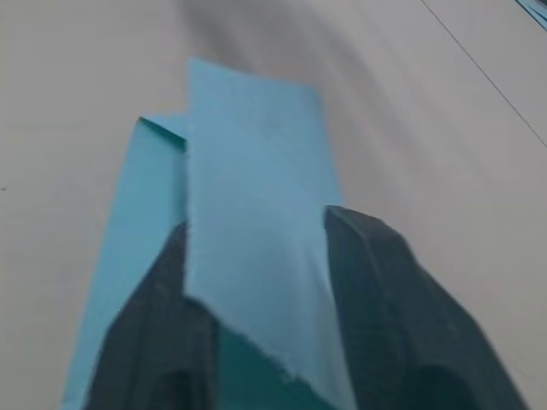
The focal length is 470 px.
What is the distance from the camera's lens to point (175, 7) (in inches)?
8.07

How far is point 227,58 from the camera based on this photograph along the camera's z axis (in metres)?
0.197

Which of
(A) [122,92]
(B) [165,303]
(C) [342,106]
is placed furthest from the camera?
(C) [342,106]

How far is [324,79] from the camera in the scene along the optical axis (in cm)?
22.5

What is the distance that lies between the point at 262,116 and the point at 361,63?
12.6cm

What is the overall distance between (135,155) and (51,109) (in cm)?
2.9

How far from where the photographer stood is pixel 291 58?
0.224 m

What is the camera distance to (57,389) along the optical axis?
9.0cm

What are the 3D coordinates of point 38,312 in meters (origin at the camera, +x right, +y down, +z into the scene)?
(-0.050, 0.023, 0.097)

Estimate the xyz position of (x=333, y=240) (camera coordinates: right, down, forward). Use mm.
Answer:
(11, 6, 90)

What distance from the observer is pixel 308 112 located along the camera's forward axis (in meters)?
0.191

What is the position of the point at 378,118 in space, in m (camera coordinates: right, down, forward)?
(0.050, -0.042, 0.226)

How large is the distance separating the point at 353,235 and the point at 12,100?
0.352 ft

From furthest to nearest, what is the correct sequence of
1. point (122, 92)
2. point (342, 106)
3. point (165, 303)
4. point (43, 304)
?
point (342, 106) > point (122, 92) > point (43, 304) > point (165, 303)

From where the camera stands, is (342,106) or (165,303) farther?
(342,106)

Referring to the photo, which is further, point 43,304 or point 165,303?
point 43,304

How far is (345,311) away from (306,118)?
0.114m

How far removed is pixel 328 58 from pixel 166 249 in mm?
191

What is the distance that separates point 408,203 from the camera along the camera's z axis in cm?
19.1

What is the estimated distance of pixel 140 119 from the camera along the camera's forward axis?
145 millimetres

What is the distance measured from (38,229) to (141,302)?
55 millimetres

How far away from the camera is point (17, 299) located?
0.318ft
